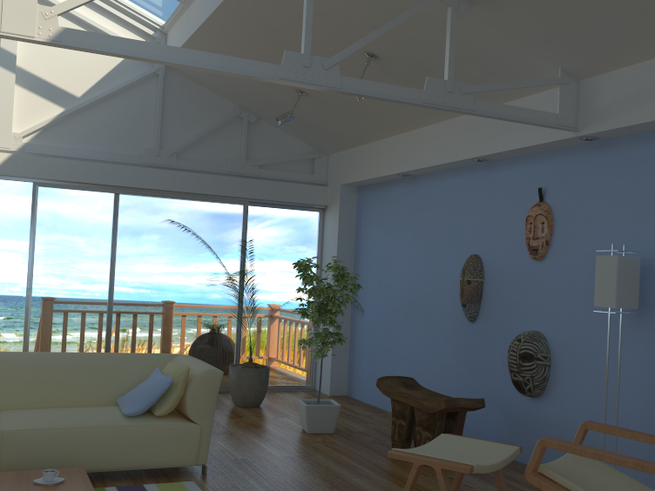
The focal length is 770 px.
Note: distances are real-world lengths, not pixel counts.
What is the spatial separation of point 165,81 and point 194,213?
1338mm

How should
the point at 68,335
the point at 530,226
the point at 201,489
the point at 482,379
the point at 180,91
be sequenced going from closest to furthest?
the point at 201,489 → the point at 530,226 → the point at 482,379 → the point at 68,335 → the point at 180,91

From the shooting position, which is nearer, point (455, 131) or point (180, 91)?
point (455, 131)

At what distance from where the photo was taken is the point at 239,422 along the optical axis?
6381mm

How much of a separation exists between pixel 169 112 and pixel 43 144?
4.02ft

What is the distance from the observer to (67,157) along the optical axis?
290 inches

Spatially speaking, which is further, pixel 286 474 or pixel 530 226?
pixel 530 226

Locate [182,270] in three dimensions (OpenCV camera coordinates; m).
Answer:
(-1.45, 0.25, 7.79)

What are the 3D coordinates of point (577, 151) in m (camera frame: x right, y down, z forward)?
(1.66, -0.62, 5.05)

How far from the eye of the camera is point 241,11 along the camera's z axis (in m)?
5.87

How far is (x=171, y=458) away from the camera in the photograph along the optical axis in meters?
4.58

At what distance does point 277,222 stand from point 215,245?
2.38ft

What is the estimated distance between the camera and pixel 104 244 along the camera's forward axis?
24.6 feet

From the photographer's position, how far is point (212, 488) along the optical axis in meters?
4.42

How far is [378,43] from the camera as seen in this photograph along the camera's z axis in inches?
214

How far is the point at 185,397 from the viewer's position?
4.69 metres

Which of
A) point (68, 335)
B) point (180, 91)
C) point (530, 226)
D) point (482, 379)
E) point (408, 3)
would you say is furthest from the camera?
point (180, 91)

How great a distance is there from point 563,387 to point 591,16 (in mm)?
2360

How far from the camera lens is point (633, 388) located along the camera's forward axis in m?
4.47

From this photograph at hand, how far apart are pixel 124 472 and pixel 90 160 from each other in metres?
3.68

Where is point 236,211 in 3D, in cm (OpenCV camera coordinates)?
(-93, -35, 802)

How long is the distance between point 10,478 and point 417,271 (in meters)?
4.02
